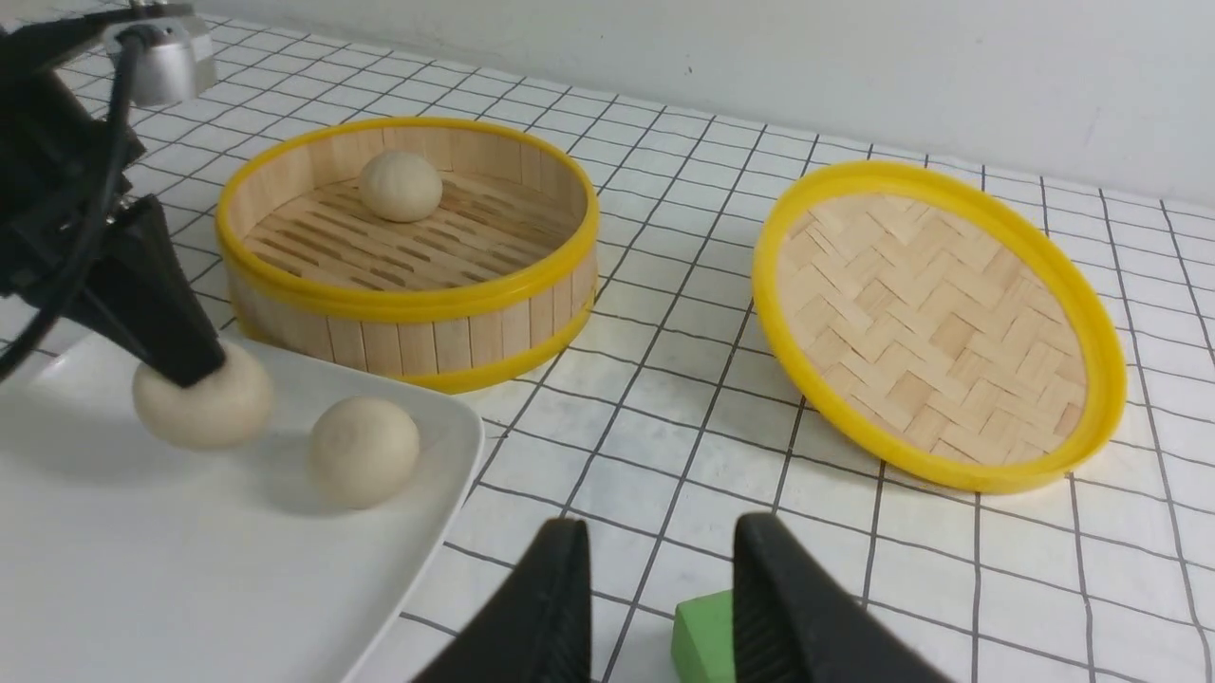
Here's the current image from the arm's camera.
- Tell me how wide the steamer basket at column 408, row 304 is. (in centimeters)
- My estimate is 20.4 cm.
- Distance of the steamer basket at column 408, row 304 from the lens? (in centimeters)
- Maybe 44.0 cm.
